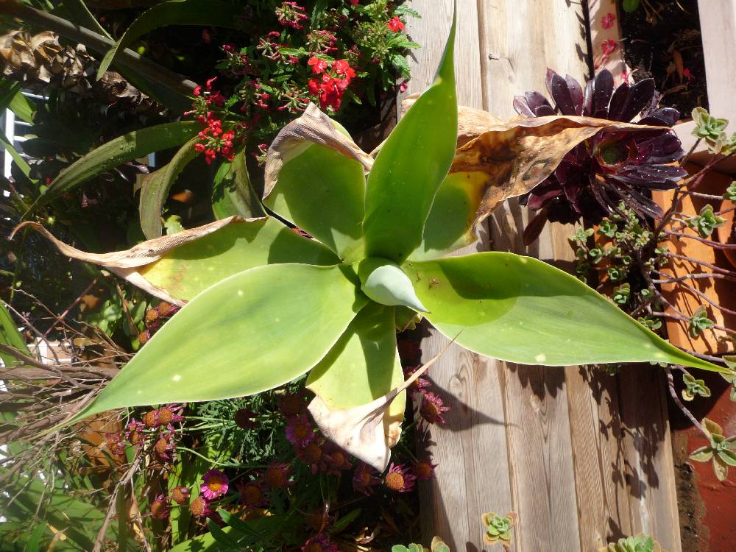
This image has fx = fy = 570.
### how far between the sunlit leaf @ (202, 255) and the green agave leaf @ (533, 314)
26.3 cm

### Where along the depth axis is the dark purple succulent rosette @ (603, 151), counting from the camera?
63.0 cm

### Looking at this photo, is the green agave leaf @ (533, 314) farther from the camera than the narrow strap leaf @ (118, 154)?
no

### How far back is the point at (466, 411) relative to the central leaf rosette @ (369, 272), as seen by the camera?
15.9 cm

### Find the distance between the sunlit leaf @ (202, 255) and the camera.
44.6 cm

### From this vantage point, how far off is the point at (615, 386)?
68.3 cm

